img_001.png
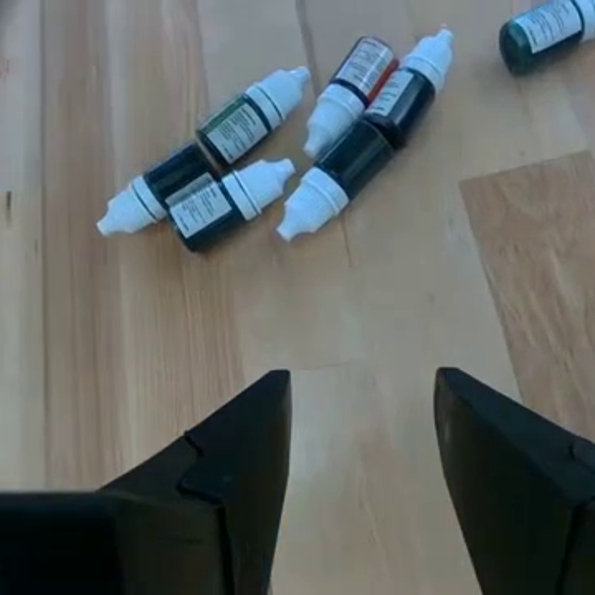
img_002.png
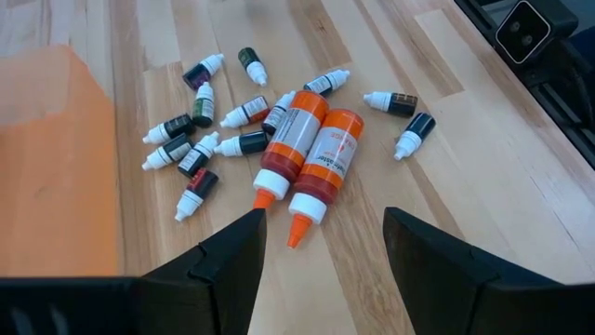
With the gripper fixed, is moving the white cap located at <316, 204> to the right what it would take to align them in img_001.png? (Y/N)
Y
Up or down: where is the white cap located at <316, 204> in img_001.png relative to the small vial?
Down
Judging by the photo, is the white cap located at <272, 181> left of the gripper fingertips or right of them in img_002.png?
Left
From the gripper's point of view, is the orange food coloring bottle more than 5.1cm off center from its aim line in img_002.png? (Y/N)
N
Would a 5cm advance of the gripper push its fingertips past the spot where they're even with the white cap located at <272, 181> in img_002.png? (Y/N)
N
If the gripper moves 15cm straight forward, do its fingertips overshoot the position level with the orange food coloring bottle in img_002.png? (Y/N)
Y
